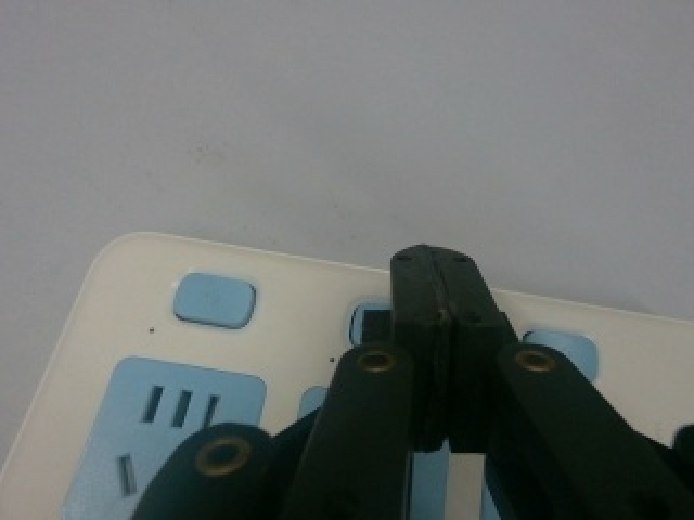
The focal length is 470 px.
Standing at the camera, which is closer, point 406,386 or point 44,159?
point 406,386

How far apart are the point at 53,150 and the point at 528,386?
169 millimetres

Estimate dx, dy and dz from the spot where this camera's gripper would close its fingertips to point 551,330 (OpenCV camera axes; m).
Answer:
(0.031, 0.011, -0.001)

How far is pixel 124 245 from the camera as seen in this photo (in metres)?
0.120

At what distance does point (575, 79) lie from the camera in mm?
184

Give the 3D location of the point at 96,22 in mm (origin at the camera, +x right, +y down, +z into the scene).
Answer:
(-96, -92, 190)

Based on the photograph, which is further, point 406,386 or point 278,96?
point 278,96

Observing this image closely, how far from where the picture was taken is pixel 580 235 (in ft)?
0.510

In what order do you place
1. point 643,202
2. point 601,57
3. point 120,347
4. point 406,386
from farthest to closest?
point 601,57
point 643,202
point 120,347
point 406,386

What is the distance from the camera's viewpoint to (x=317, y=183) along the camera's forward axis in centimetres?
16.2

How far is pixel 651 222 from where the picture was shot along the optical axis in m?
0.158

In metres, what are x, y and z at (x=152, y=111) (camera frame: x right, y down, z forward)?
(-0.068, -0.053, 0.173)

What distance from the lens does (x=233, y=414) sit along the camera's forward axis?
0.104m

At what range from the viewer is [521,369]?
6.6 cm

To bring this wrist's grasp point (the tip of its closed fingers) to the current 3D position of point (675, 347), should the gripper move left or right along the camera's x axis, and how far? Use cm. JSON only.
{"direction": "right", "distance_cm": 6.3}

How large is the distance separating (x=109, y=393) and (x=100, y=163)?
0.295 ft

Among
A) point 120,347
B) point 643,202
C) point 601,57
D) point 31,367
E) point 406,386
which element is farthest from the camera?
point 601,57

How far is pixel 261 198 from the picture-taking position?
0.524ft

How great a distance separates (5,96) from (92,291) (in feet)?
0.348

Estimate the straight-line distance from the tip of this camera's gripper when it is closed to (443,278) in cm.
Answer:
2.3

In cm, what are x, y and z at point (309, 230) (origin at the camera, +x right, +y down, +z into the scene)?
(-1.2, -1.0, 15.5)

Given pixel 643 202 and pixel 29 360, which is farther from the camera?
pixel 643 202

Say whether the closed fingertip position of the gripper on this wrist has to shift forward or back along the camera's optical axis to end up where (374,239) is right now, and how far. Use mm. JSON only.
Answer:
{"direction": "forward", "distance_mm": 43}

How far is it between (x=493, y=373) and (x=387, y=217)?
0.094 metres

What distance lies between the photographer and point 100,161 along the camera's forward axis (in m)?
0.164

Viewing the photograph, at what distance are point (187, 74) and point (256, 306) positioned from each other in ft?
0.364

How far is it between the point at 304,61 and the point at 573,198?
4.47 inches
